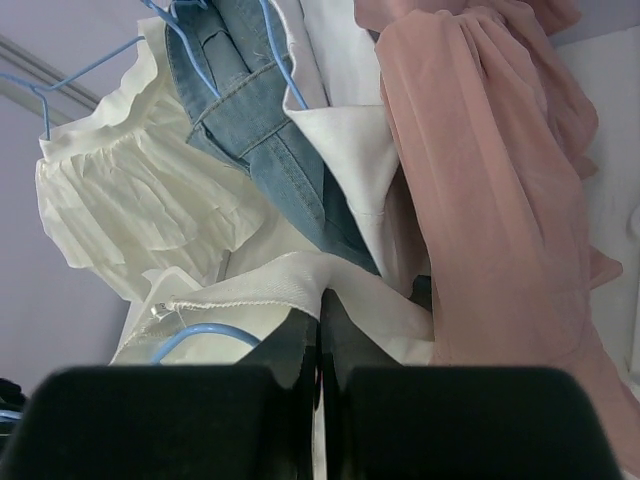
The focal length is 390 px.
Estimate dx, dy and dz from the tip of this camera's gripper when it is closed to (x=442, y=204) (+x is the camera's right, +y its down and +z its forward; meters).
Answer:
(0.059, -0.039, 0.041)

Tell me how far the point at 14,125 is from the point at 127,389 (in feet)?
3.271

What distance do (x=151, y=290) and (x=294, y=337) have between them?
63.3 centimetres

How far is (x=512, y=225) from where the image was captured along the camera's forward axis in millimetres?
184

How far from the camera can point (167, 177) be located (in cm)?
57.4

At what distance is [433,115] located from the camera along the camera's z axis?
18.8 centimetres

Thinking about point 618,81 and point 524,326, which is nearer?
point 524,326

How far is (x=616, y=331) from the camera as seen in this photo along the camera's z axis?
16.79 inches

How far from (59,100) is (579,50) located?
0.986m

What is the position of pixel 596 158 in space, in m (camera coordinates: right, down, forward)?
(0.350, -0.110, 0.497)

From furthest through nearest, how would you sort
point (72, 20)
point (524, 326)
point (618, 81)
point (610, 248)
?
point (72, 20), point (618, 81), point (610, 248), point (524, 326)

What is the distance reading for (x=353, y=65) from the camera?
27.4cm

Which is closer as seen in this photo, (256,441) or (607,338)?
(256,441)

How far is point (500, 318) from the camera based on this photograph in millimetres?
186

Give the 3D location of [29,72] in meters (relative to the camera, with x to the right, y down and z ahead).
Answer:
(-0.603, -0.352, 0.793)

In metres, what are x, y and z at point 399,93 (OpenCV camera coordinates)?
(0.038, -0.075, 0.194)

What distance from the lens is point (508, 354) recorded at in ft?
0.605

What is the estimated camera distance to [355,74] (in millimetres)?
273

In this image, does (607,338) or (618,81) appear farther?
(618,81)

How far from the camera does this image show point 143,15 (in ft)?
2.043

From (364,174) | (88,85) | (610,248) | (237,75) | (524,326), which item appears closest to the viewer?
(524,326)

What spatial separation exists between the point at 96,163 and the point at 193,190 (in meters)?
0.135

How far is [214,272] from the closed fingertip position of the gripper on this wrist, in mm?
609

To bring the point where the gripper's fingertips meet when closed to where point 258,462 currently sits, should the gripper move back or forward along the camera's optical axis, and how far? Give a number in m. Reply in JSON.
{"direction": "back", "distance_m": 0.114}

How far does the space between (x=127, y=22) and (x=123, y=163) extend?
11.09 inches

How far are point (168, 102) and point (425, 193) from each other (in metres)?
0.454

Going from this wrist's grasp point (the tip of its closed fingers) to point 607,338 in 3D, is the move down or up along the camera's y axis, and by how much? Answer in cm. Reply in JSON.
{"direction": "down", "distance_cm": 8.5}
